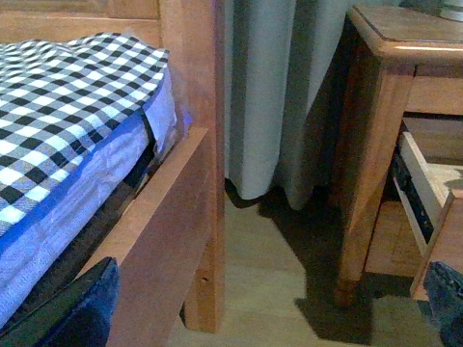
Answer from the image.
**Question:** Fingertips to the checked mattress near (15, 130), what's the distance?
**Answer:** 20.4 centimetres

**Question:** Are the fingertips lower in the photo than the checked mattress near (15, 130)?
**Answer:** yes

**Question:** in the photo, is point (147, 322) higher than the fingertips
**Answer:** no

